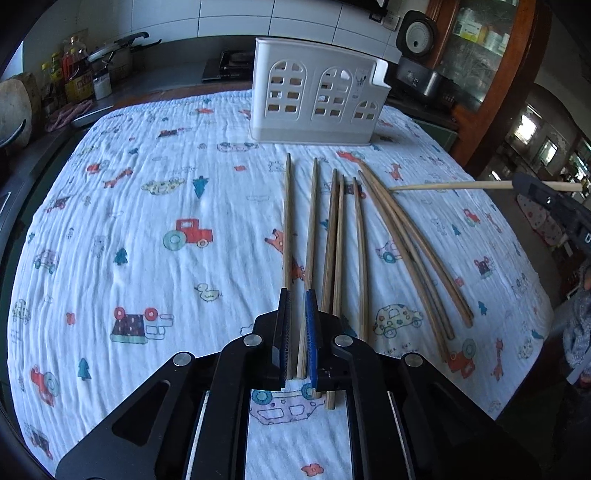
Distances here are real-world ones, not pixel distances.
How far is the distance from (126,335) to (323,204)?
0.713 feet

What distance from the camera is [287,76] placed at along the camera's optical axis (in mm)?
220

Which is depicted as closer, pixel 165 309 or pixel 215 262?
pixel 165 309

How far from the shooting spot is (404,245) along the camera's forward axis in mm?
216

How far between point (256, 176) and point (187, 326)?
0.170m

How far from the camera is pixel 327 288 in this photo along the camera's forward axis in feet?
0.563

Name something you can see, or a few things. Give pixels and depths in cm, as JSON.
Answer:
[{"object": "table", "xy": [147, 221], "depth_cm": 18.3}, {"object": "white holder", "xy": [314, 92], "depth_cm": 24.2}]

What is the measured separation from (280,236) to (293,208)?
37 millimetres

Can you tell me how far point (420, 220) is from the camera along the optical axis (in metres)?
0.247

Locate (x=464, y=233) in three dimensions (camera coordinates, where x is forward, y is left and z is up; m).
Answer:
(0.254, -0.229, 0.007)

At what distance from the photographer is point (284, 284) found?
17.2 centimetres

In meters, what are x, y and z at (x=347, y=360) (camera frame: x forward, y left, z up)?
(0.069, -0.017, -0.042)

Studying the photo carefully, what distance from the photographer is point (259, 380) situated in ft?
0.208

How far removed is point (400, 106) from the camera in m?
0.685

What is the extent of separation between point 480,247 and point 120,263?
423 millimetres

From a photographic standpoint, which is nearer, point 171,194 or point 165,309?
point 165,309

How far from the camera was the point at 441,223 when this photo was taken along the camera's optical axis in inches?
9.99

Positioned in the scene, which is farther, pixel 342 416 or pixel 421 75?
pixel 421 75
